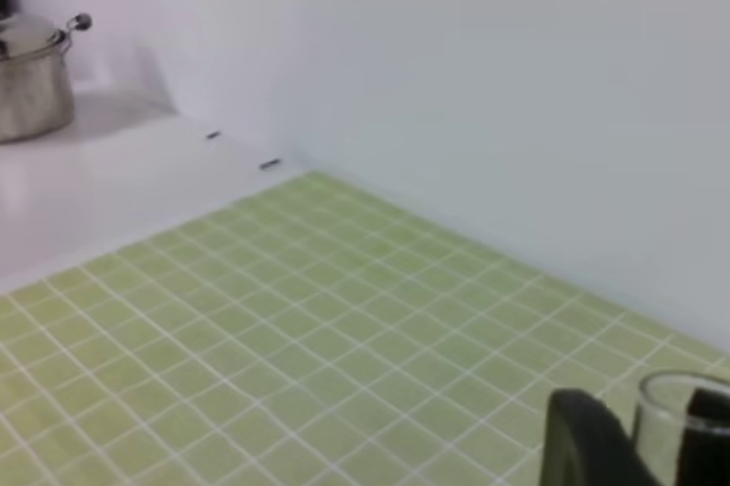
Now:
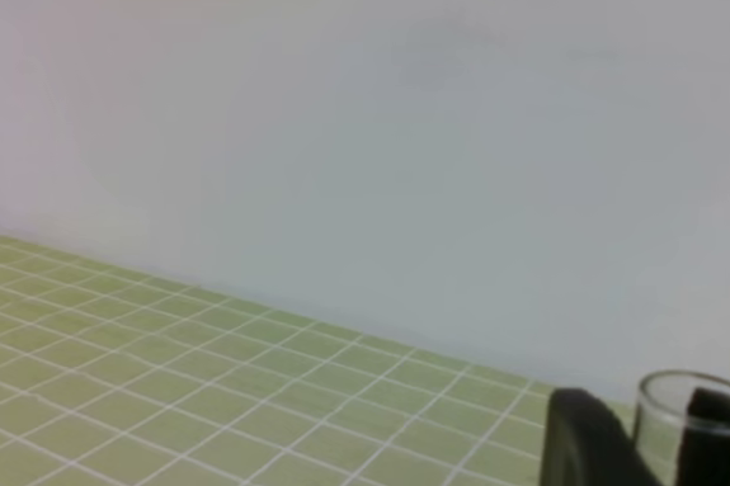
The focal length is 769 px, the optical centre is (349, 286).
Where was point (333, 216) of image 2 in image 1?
[610, 208]
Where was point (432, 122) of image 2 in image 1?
[718, 146]
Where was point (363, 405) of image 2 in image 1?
[624, 389]
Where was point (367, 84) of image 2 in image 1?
[659, 104]
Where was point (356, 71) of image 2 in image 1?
[650, 91]
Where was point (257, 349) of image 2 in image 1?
[532, 319]
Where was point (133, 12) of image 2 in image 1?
[446, 9]
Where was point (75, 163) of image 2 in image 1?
[381, 124]
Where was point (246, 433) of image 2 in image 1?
[529, 405]
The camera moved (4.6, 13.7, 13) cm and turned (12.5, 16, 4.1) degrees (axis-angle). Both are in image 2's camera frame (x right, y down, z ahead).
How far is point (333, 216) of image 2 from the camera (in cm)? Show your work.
Same point in image 1: (610, 208)
Lens distortion: small
Without the rotation = (610, 208) rotated by (-12.5, -16, -4.1) degrees = (385, 367)
Disparity in y = 367 − 216 = 151 px
Pixels from centre = 367 − 286 = 81 px
Depth = (focal length × move down − pixels from centre × move ahead) / disparity = (769 × 13.7 − 81 × 13) / 151 = (10535.3 − 1053) / 151 = 9482.3 / 151 = 62.8 cm
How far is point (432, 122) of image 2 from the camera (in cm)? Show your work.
Same point in image 1: (718, 146)
Lens distortion: small
Without the rotation = (718, 146) rotated by (-12.5, -16, -4.1) degrees = (471, 305)
Disparity in y = 305 − 122 = 183 px
Pixels from centre = 305 − 286 = 19 px
Depth = (focal length × move down − pixels from centre × move ahead) / disparity = (769 × 13.7 − 19 × 13) / 183 = (10535.3 − 247) / 183 = 10288.3 / 183 = 56.2 cm
